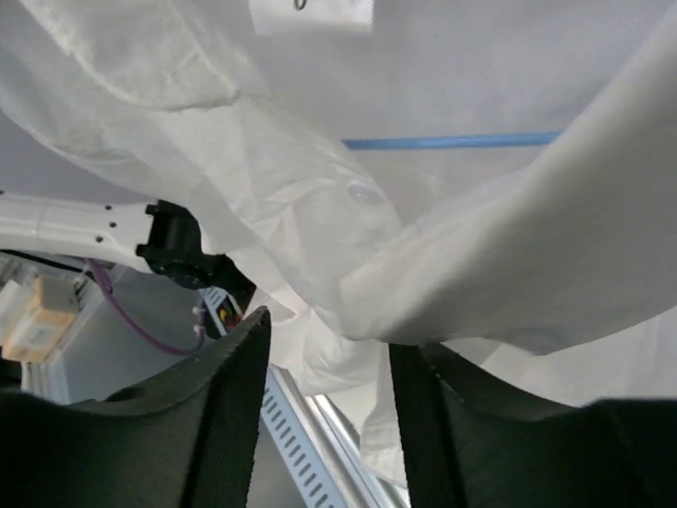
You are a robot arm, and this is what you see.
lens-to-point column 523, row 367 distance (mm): 311
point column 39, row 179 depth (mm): 615
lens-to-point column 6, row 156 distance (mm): 575
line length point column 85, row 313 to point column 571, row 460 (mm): 892
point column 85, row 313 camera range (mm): 775
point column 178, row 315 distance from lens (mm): 611
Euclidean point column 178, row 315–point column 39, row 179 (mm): 294
